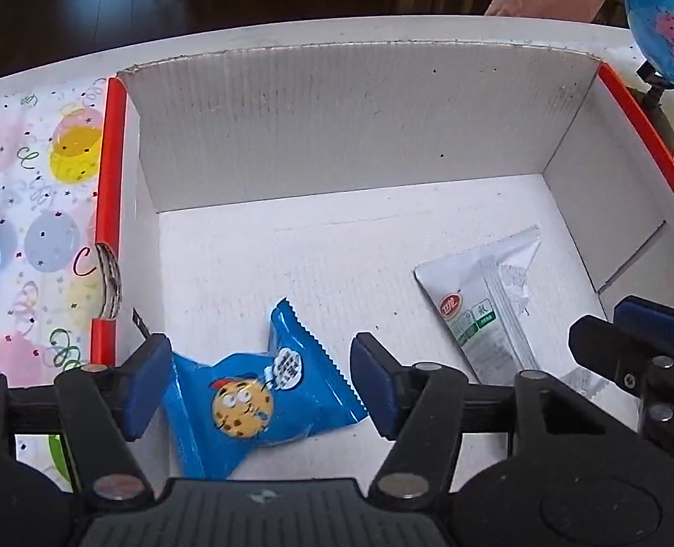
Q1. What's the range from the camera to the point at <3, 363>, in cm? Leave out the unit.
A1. 21.7

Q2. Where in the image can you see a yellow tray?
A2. Not visible

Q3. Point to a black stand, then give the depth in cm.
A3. <655, 79>, 32.1 centimeters

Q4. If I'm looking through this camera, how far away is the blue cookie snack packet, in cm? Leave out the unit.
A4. 19.7

